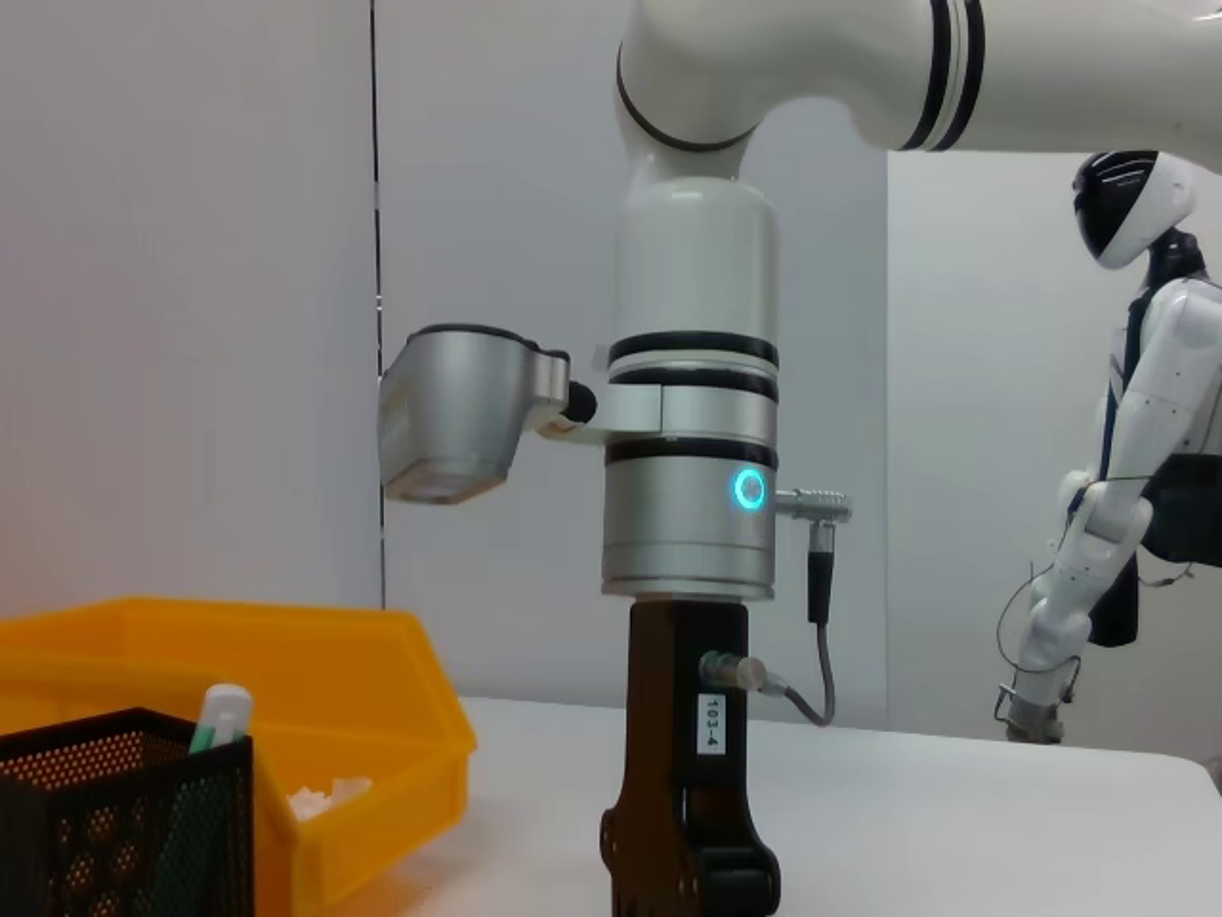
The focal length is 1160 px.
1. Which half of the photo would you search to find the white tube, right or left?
Left
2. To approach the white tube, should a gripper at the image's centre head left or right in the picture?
Left
